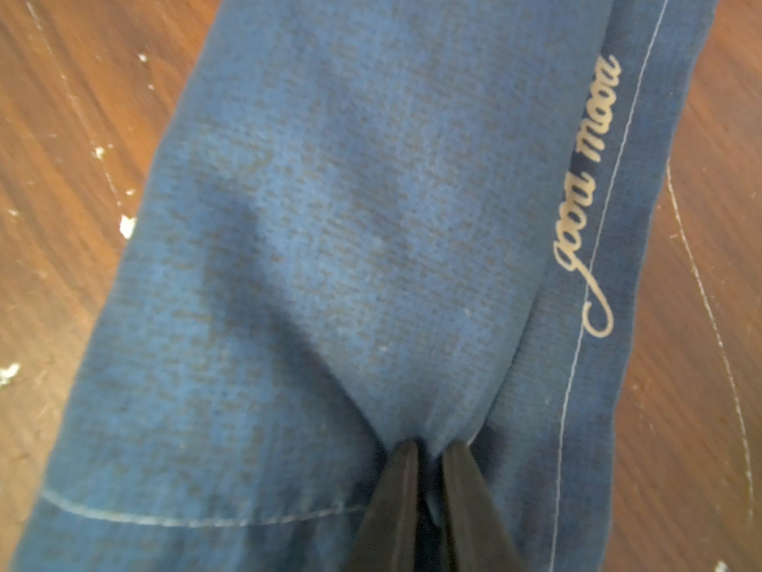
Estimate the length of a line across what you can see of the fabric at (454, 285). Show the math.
Actual size ≈ 14.6 cm
Opposite edges: (138, 221), (631, 321)
Size in pixels = √((631 - 138)² + (321 - 221)²) = 503 px
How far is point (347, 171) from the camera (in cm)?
8.0
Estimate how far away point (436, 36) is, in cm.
8.2
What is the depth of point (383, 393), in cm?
8.2
